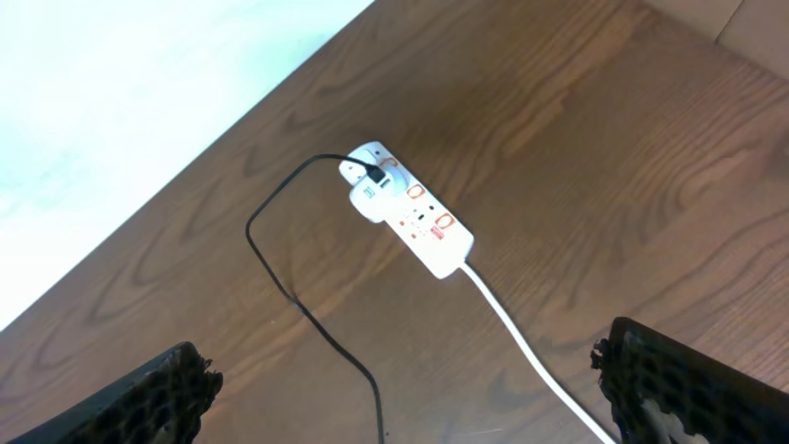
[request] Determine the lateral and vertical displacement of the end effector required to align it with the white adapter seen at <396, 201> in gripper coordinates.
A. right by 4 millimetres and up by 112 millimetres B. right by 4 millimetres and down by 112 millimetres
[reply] B. right by 4 millimetres and down by 112 millimetres
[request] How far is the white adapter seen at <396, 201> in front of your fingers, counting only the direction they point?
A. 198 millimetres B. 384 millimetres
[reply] B. 384 millimetres
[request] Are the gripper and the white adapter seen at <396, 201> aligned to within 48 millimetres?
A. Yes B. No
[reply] B. No
